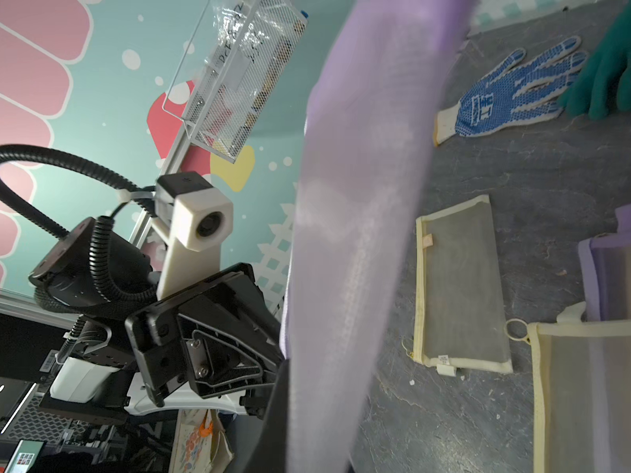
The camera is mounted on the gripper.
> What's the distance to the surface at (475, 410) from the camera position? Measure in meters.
Around 0.32 m
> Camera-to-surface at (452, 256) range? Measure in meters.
Around 0.42 m
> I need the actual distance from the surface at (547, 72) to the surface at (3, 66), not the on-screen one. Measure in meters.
Around 0.87 m
